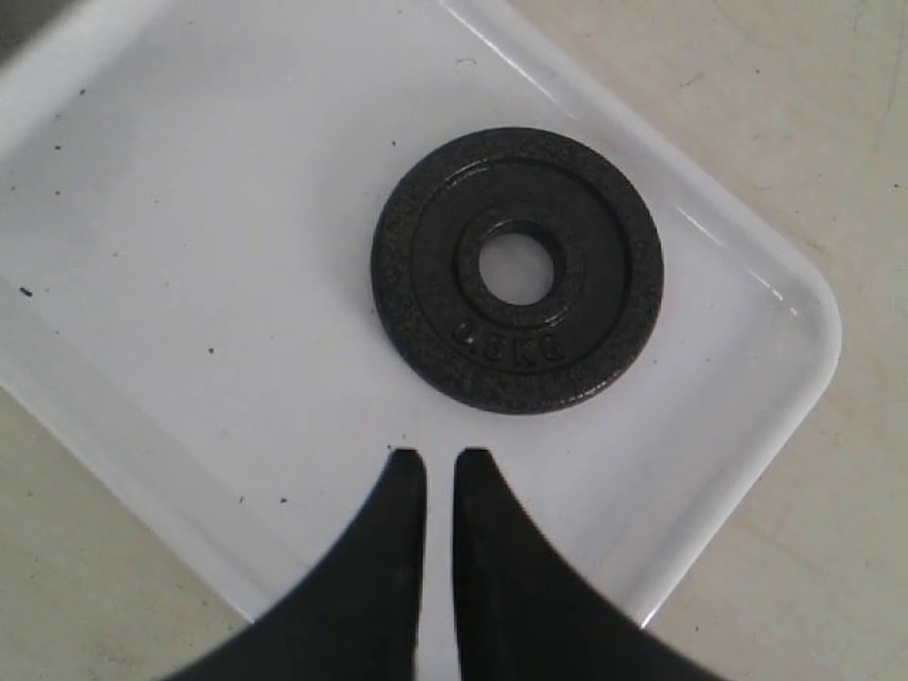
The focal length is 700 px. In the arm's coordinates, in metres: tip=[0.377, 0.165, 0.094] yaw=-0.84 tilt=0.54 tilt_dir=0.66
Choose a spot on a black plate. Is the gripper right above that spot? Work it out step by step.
Black plate: at (519, 268)
Going straight down, the gripper lands at: (428, 469)
Gap right in the picture ~ 0.028 m
Gap up in the picture ~ 0.065 m
Picture right, in the arm's axes = (cos(yaw), sin(yaw)) = (cos(-0.84), sin(-0.84)) = (0.667, -0.745)
Picture up, in the arm's axes = (-sin(yaw), cos(yaw)) = (0.745, 0.667)
Move = gap right * picture right + gap up * picture up = 0.028 * (0.667, -0.745) + 0.065 * (0.745, 0.667) = (0.067, 0.022) m
New position = tip + move = (0.377, 0.165) + (0.067, 0.022) = (0.444, 0.187) m
Length of the move = sqrt(0.067**2 + 0.022**2) = 0.071 m
Lined up (within 0.02 m)? 0.071 >= 0.02, so no
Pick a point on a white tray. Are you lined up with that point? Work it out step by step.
White tray: at (186, 212)
Going straight down, the gripper lands at: (428, 469)
Gap right in the picture ~ -0.080 m
Gap up in the picture ~ 0.080 m
Picture right, in the arm's axes = (cos(yaw), sin(yaw)) = (cos(-0.84), sin(-0.84)) = (0.667, -0.745)
Picture up, in the arm's axes = (-sin(yaw), cos(yaw)) = (0.745, 0.667)
Move = gap right * picture right + gap up * picture up = -0.080 * (0.667, -0.745) + 0.080 * (0.745, 0.667) = (0.006, 0.113) m
New position = tip + move = (0.377, 0.165) + (0.006, 0.113) = (0.383, 0.278) m
Length of the move = sqrt(0.006**2 + 0.113**2) = 0.113 m
Lined up (within 0.02 m)? 0.113 >= 0.02, so no
